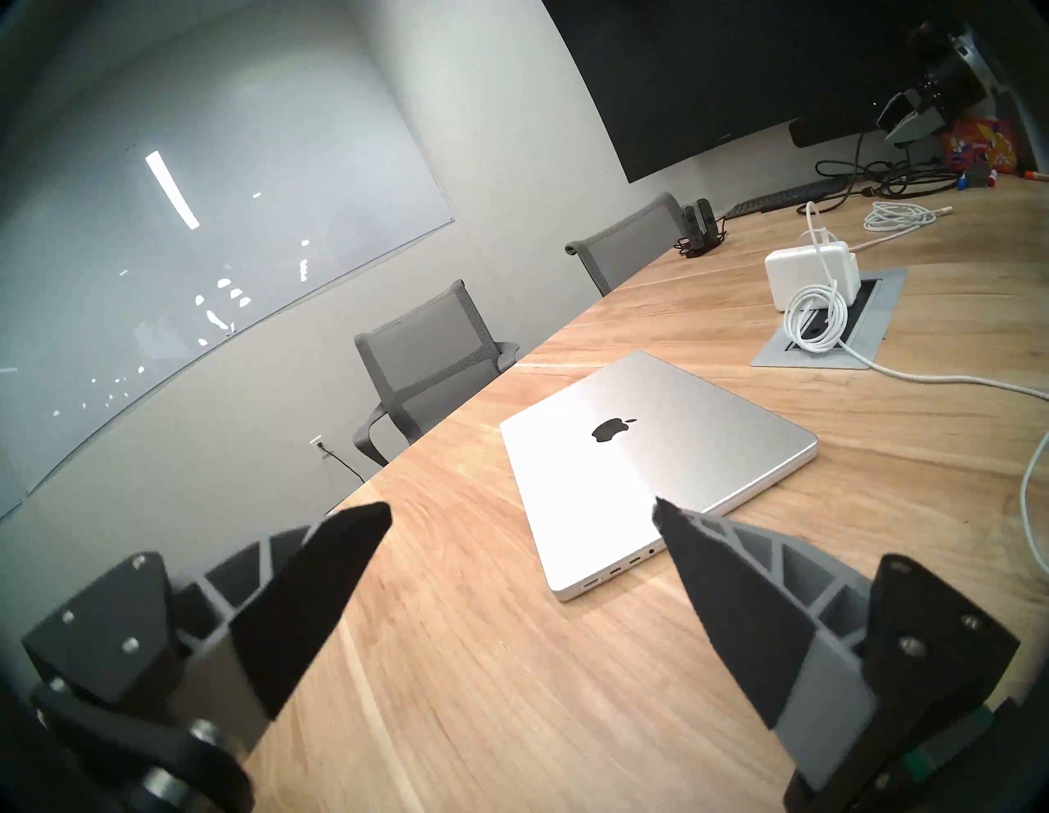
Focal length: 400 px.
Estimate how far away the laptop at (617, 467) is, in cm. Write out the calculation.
True size ≈ 22.0 cm
Edge pixels: (527, 516), (744, 399)
Size in the image = √((744 - 527)² + (516 - 399)²) = 247 px
Distance from the camera = focal length · true size / size in the image = 400 · 22.0 / 247 = 35.6 cm
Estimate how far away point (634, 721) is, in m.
0.185
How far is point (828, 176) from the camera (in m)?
0.935
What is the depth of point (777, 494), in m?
0.265
